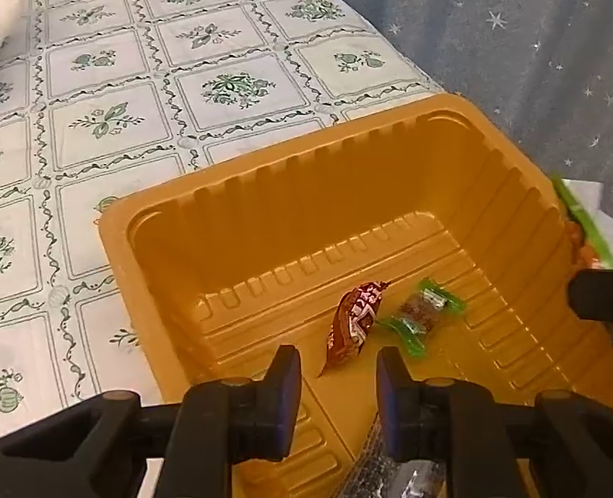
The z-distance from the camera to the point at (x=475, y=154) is 29.2 centimeters.
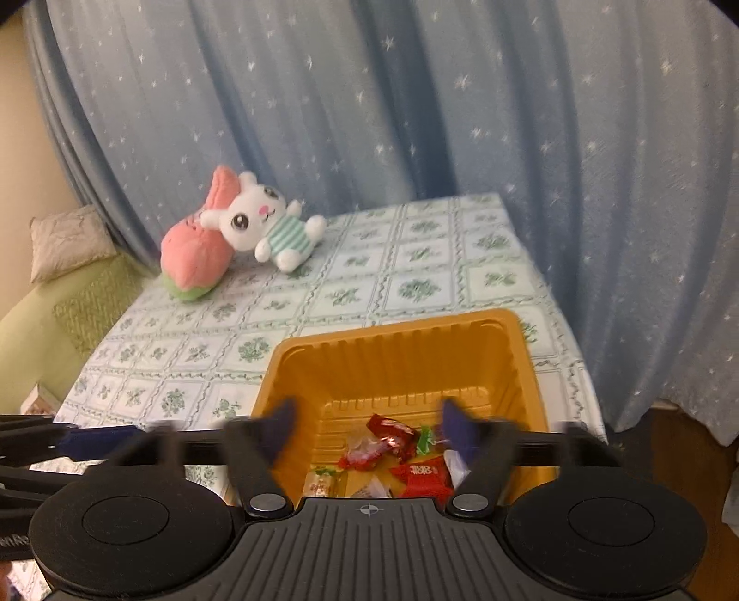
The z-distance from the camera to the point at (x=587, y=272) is 65.0 centimeters.
